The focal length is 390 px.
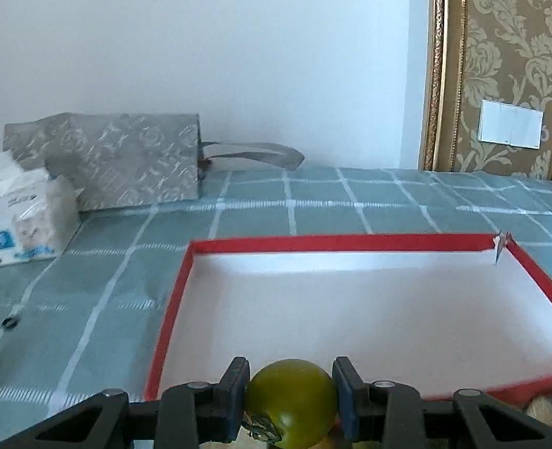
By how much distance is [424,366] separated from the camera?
0.248 metres

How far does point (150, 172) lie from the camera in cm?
50.5

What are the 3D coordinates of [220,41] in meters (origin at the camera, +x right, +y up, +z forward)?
(-0.114, 0.372, 0.723)

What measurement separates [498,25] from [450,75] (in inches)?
6.88

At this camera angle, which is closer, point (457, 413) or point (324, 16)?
point (457, 413)

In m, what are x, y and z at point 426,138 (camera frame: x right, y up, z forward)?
(0.296, 0.177, 0.725)

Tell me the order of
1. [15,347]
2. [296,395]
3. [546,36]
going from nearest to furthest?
[296,395], [15,347], [546,36]

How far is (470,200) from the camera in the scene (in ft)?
1.821

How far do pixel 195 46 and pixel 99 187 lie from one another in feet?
1.297

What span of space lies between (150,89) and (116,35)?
146 mm

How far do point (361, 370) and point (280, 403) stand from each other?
0.150 m

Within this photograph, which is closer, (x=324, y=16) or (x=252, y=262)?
(x=252, y=262)

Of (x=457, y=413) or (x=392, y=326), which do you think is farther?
(x=392, y=326)

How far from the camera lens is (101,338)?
0.277 metres

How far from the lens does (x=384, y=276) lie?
1.148ft

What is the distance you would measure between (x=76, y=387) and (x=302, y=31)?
733mm

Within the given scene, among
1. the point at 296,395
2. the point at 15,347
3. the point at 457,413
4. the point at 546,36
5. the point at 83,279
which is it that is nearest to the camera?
the point at 457,413

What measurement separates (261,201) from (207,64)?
1.274 feet

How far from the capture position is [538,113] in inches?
28.07

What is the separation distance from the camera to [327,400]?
0.393 ft

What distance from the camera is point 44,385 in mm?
229

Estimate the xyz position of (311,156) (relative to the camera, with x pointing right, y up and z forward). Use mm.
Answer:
(74, 148, 831)

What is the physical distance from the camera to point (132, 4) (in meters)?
0.675
